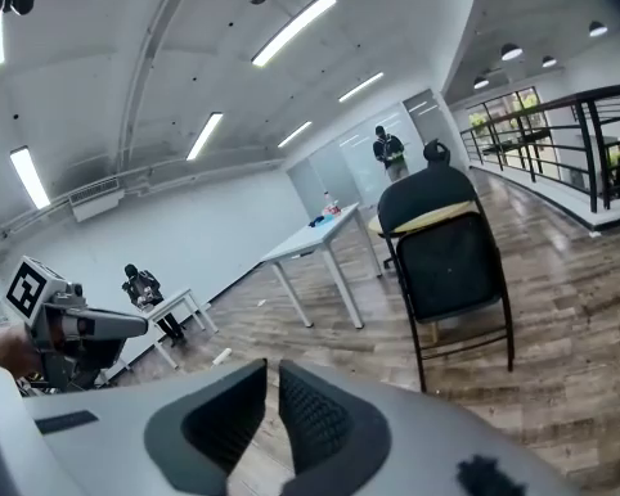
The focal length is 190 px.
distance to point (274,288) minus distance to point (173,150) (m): -0.55
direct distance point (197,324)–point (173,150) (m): 3.89
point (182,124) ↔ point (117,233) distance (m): 2.58
